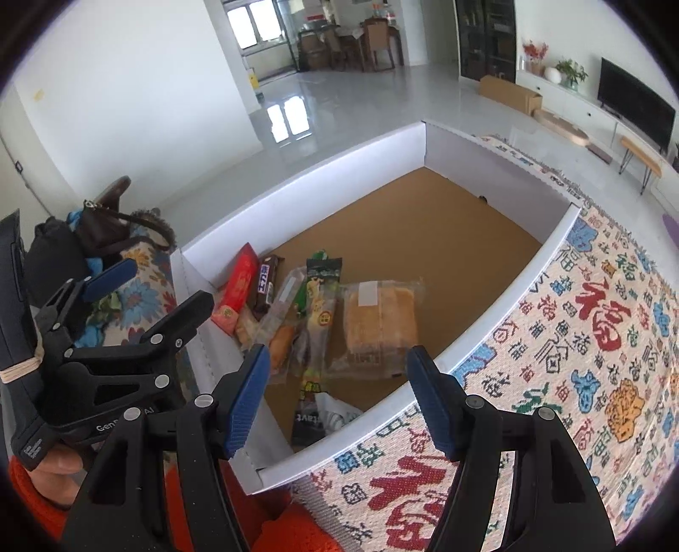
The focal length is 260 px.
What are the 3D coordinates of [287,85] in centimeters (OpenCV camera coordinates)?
(-74.4, -302.8, 317.7)

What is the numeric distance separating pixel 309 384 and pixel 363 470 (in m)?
0.113

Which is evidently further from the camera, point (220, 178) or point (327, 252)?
point (220, 178)

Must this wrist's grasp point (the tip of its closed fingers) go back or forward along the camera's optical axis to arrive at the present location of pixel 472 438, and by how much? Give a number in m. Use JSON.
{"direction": "back", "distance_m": 0.071}

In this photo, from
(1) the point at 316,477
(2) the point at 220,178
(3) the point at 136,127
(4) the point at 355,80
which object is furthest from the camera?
(4) the point at 355,80

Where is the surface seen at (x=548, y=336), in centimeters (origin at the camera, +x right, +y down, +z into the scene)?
(27.3, 7.0, 24.8)

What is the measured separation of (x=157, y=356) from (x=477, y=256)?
0.375 meters

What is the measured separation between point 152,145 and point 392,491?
79.92 inches

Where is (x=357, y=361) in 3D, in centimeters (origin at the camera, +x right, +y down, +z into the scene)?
(2.1, 7.9, 24.7)

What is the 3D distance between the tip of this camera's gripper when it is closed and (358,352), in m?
0.126

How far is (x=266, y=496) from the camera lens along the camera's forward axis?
0.712 feet

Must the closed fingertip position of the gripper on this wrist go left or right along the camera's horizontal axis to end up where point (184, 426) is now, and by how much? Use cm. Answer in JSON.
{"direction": "left", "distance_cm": 4.6}

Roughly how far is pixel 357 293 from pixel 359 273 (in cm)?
7.9

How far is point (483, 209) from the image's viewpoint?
37.7 centimetres

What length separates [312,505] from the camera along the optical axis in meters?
0.204

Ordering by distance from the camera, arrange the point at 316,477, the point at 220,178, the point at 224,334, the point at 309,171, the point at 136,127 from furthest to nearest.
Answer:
the point at 220,178, the point at 136,127, the point at 309,171, the point at 224,334, the point at 316,477

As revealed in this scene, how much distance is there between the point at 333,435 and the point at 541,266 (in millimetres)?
238

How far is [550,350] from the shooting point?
0.780ft

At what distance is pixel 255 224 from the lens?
1.175 feet

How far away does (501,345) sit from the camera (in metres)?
0.261

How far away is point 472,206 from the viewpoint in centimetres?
38.5

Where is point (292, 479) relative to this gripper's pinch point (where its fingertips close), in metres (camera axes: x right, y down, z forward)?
(-0.033, 0.113, 0.025)

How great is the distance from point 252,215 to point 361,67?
396.2cm

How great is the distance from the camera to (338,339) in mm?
272

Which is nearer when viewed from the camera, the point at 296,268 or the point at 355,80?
the point at 296,268

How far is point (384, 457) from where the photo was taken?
22.5 cm
